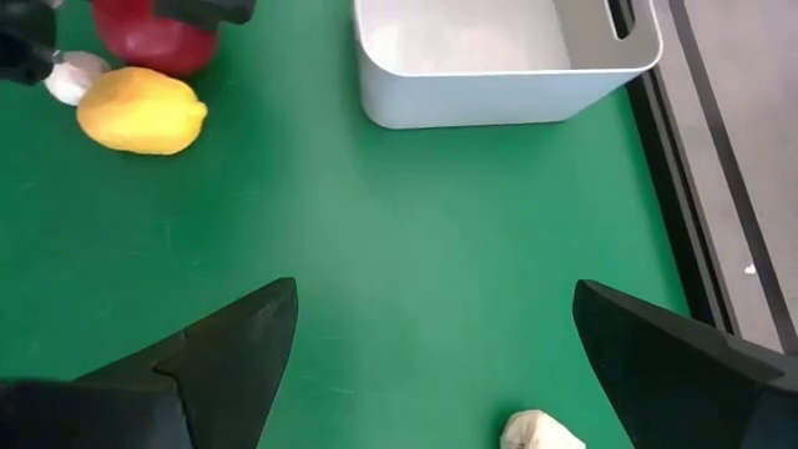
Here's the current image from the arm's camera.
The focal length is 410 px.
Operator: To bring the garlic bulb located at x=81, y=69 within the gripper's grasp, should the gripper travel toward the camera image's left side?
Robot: yes
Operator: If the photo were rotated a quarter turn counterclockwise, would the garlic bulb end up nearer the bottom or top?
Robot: bottom
